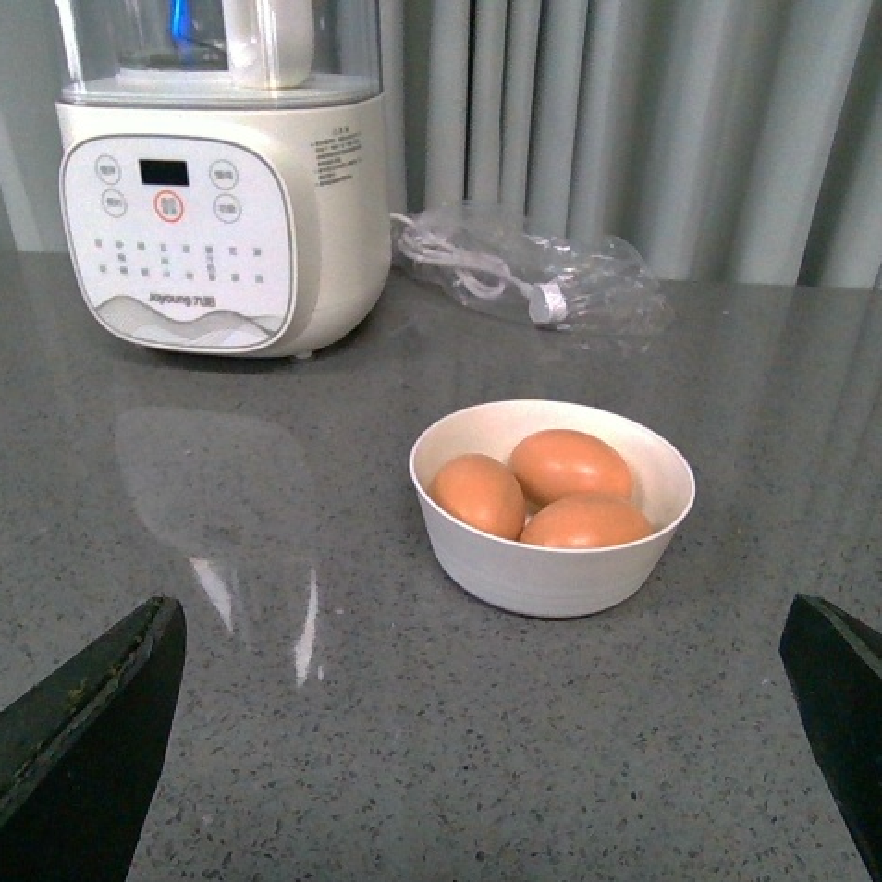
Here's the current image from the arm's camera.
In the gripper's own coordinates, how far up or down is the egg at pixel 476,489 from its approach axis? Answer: Down: 9.8 cm.
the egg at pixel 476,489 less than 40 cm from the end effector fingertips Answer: Yes.
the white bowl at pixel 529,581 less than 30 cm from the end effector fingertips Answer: Yes.
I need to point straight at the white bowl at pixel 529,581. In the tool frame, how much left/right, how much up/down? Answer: Right: 3.7 cm; down: 11.3 cm.
